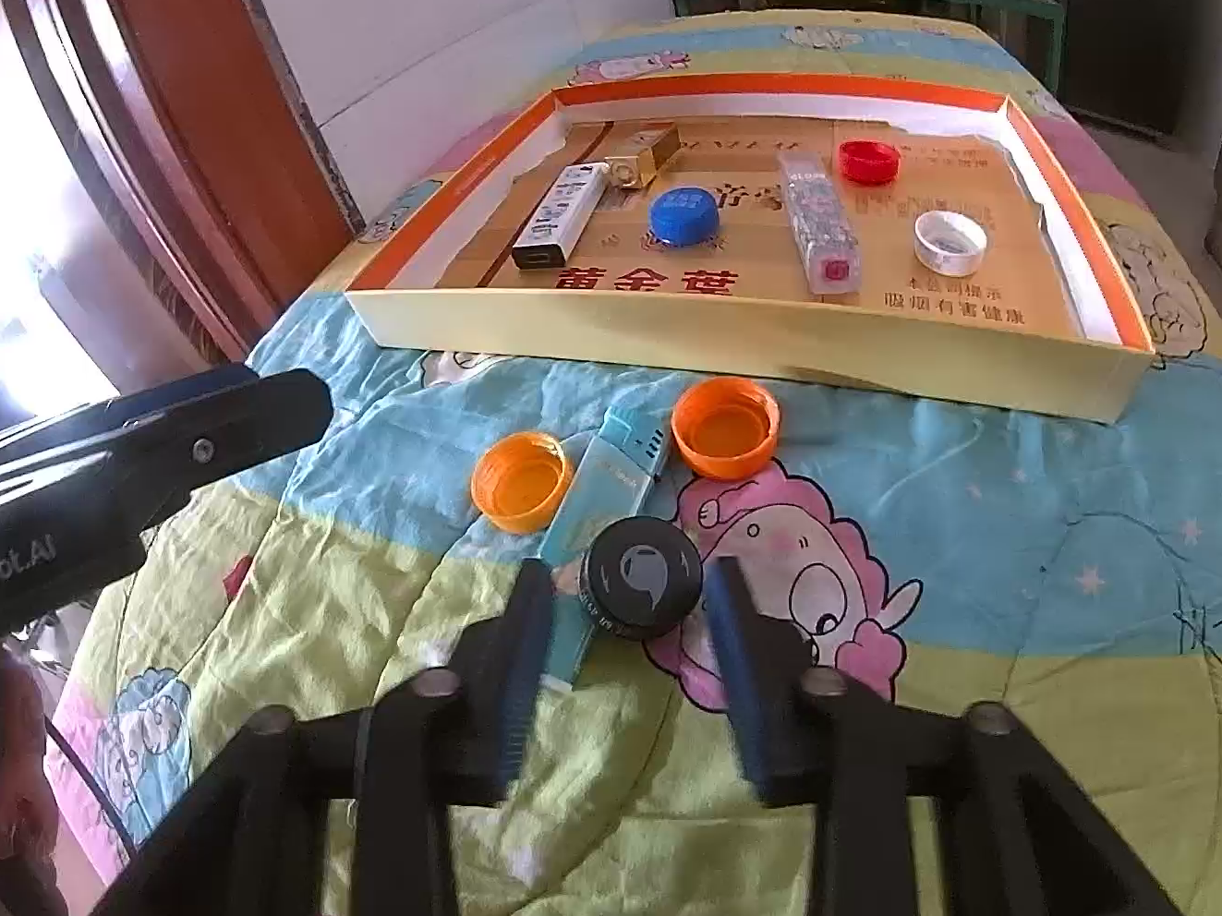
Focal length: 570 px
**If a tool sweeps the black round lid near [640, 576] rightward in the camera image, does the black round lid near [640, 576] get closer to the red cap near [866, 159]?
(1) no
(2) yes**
(2) yes

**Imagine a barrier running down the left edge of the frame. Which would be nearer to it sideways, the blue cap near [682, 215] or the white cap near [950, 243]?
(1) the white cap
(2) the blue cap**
(2) the blue cap

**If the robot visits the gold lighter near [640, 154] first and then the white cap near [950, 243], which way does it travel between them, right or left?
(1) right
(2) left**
(1) right

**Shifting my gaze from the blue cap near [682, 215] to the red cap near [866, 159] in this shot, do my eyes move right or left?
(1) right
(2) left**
(1) right

